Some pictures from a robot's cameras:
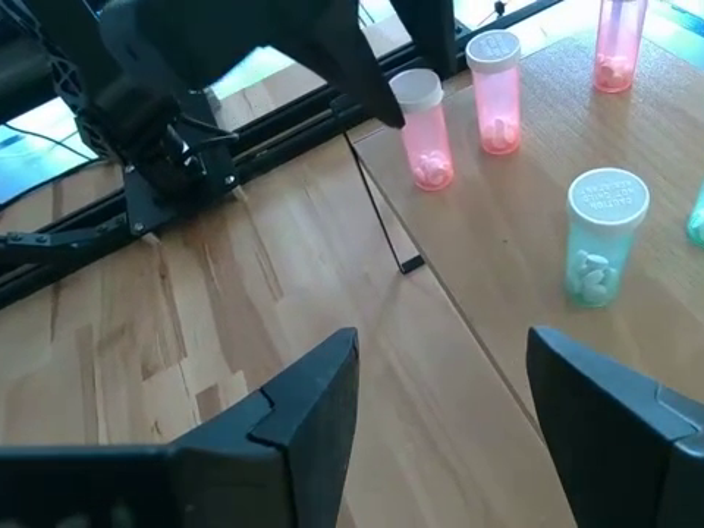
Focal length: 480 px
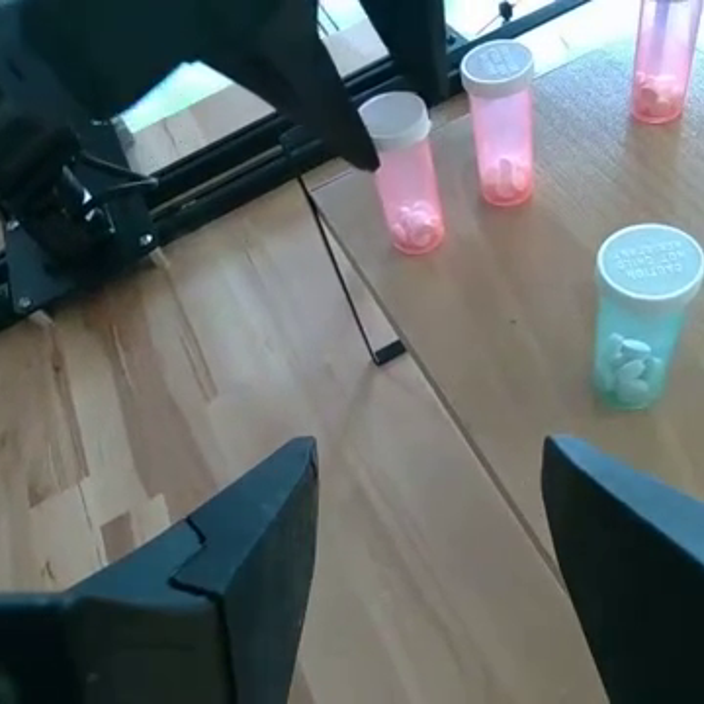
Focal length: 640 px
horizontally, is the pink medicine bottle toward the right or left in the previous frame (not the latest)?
right

